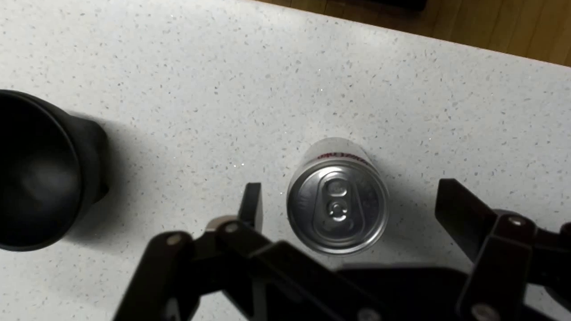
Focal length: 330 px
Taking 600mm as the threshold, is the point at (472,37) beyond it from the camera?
yes
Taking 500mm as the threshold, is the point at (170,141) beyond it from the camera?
no
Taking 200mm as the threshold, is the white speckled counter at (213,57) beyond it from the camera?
yes
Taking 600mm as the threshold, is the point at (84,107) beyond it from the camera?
no
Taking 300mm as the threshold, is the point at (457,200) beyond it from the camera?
no
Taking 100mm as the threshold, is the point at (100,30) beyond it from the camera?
yes
